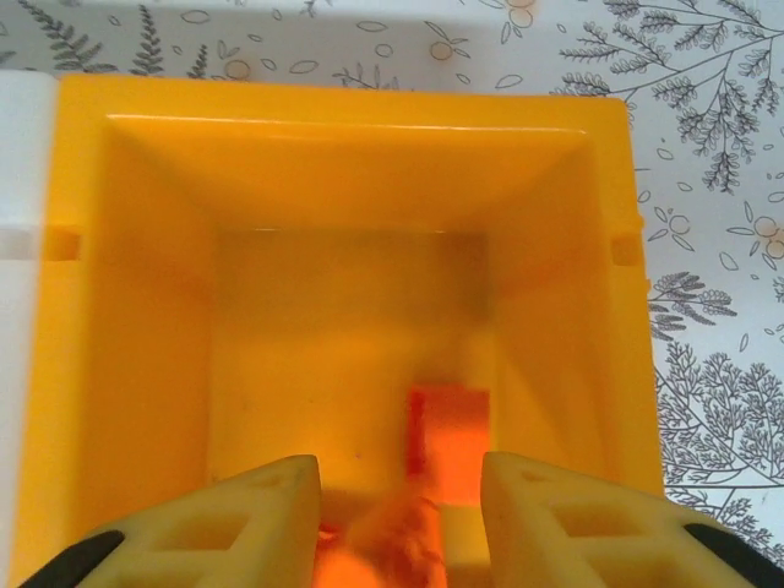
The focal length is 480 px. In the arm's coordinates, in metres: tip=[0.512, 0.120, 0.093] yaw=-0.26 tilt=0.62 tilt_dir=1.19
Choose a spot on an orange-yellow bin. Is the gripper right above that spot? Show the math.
Orange-yellow bin: pixel (273, 257)
Going straight down, the gripper lands at: (382, 436)
Error right in the image ≈ -0.037 m
Error up in the image ≈ 0.061 m
Image right, in the arm's axes = (cos(yaw), sin(yaw)) = (cos(-0.26), sin(-0.26)) = (0.966, -0.257)
Image up, in the arm's axes = (-sin(yaw), cos(yaw)) = (0.257, 0.966)
Move = error right × image right + error up × image up = -0.037 × (0.966, -0.257) + 0.061 × (0.257, 0.966) = (-0.020, 0.068) m
Target = tip + move = (0.512, 0.120) + (-0.020, 0.068) = (0.492, 0.188) m
Length of the move = √((-0.020)² + 0.068²) = 0.071 m
Lined up (within 0.02 m)? 0.071 ≥ 0.02, so no
